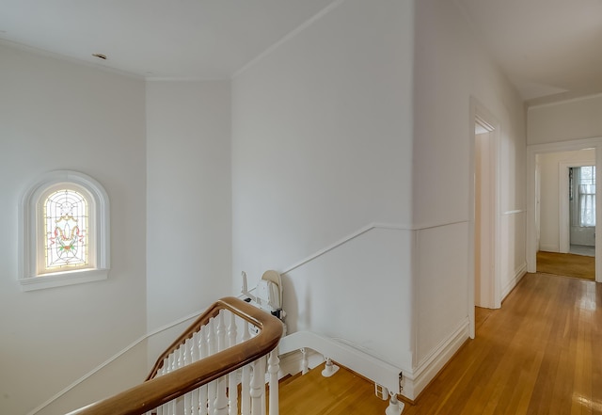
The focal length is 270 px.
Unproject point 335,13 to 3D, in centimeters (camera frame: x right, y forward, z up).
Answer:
(28, 225, 160)

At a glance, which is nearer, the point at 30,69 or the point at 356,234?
the point at 356,234

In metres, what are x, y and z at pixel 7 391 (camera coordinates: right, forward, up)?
(-2.94, 2.72, -1.83)

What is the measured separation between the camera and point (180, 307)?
3670 millimetres

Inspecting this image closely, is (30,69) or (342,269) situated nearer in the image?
(342,269)

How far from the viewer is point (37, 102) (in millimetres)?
2908

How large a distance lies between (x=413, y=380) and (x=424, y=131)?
5.42ft

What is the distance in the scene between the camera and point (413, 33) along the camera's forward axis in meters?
1.75

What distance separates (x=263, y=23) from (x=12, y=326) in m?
3.91

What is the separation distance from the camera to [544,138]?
4402mm

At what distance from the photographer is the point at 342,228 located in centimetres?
222

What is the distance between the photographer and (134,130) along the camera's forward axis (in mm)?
3520

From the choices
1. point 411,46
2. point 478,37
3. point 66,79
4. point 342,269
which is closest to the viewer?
point 411,46

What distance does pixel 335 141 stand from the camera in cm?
228

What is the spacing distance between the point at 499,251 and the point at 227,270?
3407mm

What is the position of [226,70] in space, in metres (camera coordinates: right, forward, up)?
(-0.97, 3.52, 1.78)

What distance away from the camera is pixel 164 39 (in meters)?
2.76

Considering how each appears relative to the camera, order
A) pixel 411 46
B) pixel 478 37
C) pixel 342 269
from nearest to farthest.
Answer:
pixel 411 46, pixel 342 269, pixel 478 37

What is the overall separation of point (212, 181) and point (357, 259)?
249 cm

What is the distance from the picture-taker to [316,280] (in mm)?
2461

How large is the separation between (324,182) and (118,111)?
2868 mm

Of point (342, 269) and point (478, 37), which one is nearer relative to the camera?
point (342, 269)

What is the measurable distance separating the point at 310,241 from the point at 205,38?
2.30 metres
